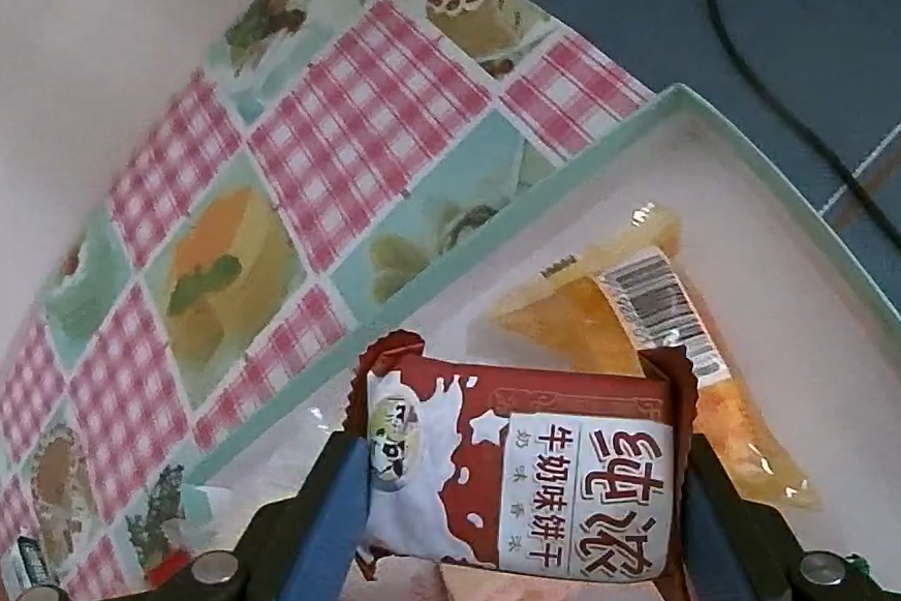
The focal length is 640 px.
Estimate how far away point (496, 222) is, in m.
0.229
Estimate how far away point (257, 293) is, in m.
0.318
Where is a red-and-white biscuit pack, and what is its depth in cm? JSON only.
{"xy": [548, 474], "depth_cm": 10.9}
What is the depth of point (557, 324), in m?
0.202
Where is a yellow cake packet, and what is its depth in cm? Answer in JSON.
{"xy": [611, 300], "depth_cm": 18.2}
